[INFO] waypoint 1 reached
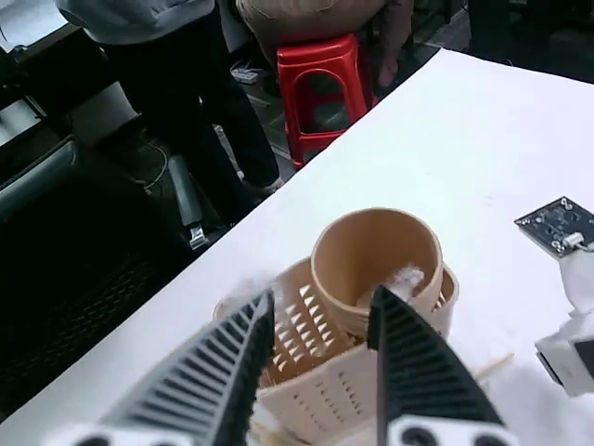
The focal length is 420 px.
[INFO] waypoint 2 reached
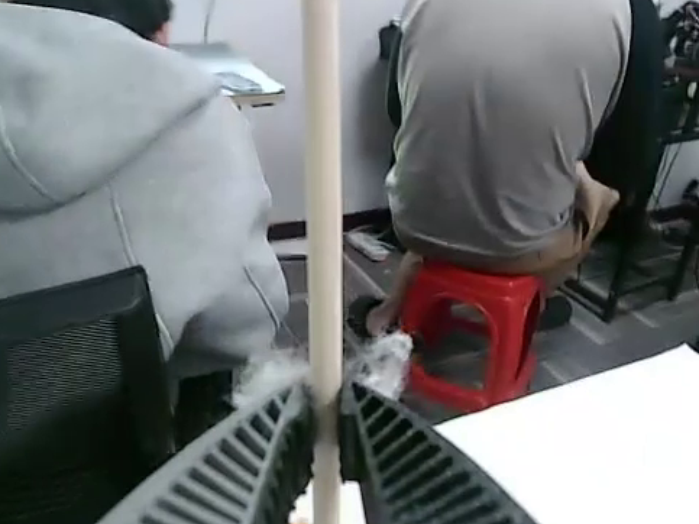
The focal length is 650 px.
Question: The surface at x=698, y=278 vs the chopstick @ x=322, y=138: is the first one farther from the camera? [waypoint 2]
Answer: yep

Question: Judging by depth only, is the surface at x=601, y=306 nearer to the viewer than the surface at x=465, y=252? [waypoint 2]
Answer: nope

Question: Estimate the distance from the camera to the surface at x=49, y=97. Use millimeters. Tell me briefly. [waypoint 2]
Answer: The camera is 587 mm from the surface at x=49, y=97.

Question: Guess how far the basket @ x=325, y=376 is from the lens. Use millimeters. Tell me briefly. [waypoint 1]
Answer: Looks like 253 mm.

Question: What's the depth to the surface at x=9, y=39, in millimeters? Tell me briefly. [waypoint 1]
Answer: 1310 mm.

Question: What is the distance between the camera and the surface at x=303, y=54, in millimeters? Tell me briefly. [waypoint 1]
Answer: The depth is 1205 mm.

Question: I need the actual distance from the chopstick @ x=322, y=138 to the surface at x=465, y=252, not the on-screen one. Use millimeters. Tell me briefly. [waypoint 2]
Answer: It comes to 1253 mm.

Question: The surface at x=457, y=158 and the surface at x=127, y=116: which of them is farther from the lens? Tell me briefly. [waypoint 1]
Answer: The surface at x=127, y=116 is the more distant one.

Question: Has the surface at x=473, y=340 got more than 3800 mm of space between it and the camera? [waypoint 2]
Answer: nope

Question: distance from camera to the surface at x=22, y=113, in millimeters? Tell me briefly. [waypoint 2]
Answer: 576 mm or so.

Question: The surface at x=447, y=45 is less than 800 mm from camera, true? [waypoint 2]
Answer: nope

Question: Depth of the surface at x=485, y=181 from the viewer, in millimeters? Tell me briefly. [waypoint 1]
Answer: The camera is 482 mm from the surface at x=485, y=181.

